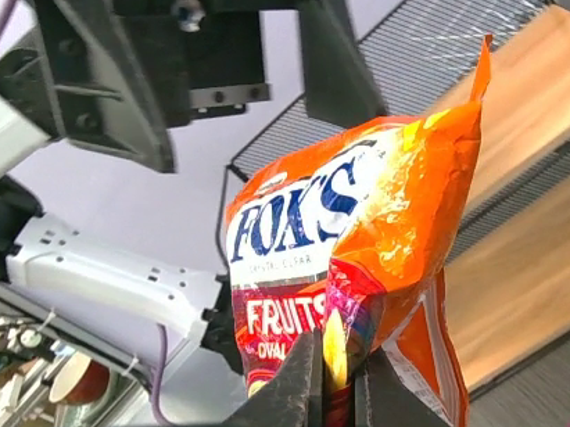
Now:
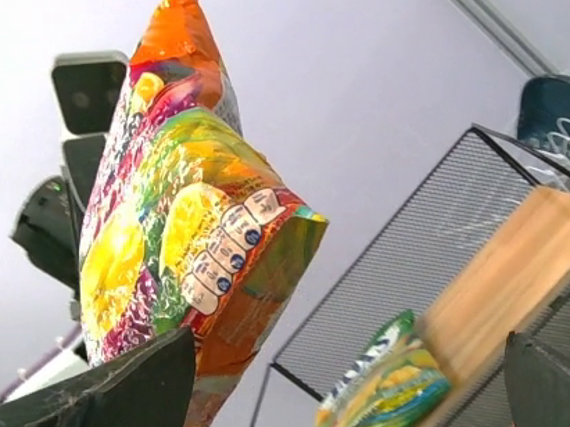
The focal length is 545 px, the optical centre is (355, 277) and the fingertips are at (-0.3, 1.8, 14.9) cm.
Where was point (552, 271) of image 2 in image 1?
[566, 111]
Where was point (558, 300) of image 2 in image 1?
[565, 145]
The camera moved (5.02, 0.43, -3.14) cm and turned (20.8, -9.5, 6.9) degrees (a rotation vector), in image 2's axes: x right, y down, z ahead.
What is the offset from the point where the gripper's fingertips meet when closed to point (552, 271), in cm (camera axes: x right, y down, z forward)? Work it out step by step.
In image 1: (566, 111)
Lens distortion: small
Without the rotation = (566, 111) rotated by (-20.8, 9.5, -6.9) degrees = (653, 279)
Parallax in x = 653 - 552 = 101 px
Pixels from centre = 653 - 355 = 298 px
Depth = (focal length × move right - pixels from centre × move ahead) / parallax = (545 × 5.02 - 298 × (-3.14)) / 101 = (2735.9 - (-935.72)) / 101 = 3671.62 / 101 = 36.4 cm
Right of the camera = (x - centre x) × depth / focal length = (552 - 355) × 36.4 / 545 = 13.2 cm
Down from the camera = (y - centre y) × depth / focal length = (271 - 277) × 36.4 / 545 = -0.4 cm
Offset = (right, down, depth) - fingertips = (13.2, -0.4, 36.4) - (-0.3, 1.8, 14.9) = (13.5, -2.2, 21.5) cm
Between the fingers? no
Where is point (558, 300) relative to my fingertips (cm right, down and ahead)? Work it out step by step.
In image 1: (565, 145)
Lens distortion: small
Without the rotation = (565, 145) rotated by (-20.8, 9.5, -6.9) degrees = (662, 312)
Parallax in x = 662 - 558 = 104 px
Pixels from centre = 662 - 355 = 307 px
Depth = (focal length × move right - pixels from centre × move ahead) / parallax = (545 × 5.02 - 307 × (-3.14)) / 104 = (2735.9 - (-963.98)) / 104 = 3699.88 / 104 = 35.6 cm
Right of the camera = (x - centre x) × depth / focal length = (558 - 355) × 35.6 / 545 = 13.3 cm
Down from the camera = (y - centre y) × depth / focal length = (300 - 277) × 35.6 / 545 = 1.5 cm
Offset = (right, down, depth) - fingertips = (13.3, 1.5, 35.6) - (-0.3, 1.8, 14.9) = (13.6, -0.3, 20.7) cm
Between the fingers? no
